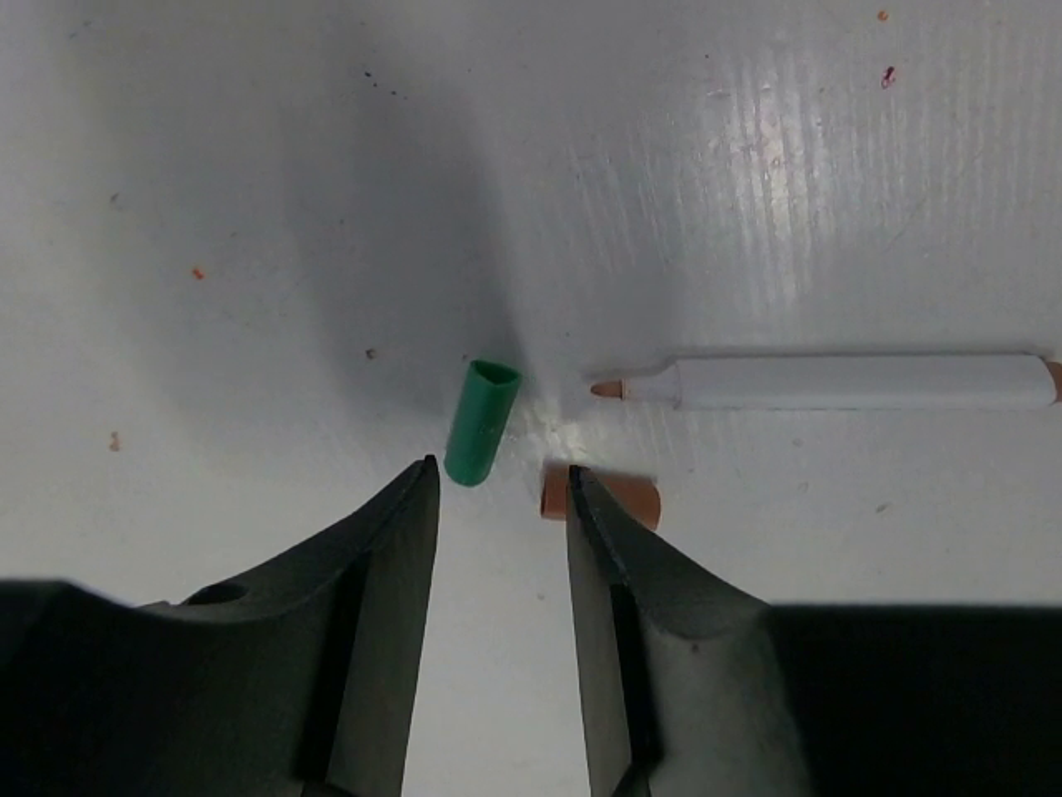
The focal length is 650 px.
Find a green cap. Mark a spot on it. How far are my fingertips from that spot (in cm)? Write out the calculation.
Where the fingertips would meet: pixel (502, 480), depth ≈ 14.9 cm
Green cap: pixel (482, 420), depth ≈ 15.9 cm
Ahead = object depth − fingertip depth = 15.9 − 14.9 = 1.0 cm
Right of the fingertips ≈ -0.5 cm
Down from the fingertips ≈ -1.3 cm
Distance = √(ahead² + right² + down²) = √(1.0² + (-0.5)² + (-1.3)²) = 1.7 cm
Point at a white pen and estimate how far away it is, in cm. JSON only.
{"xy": [847, 381], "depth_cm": 15.9}
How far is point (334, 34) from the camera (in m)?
0.128
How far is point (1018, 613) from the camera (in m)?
0.033
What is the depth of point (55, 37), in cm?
12.9
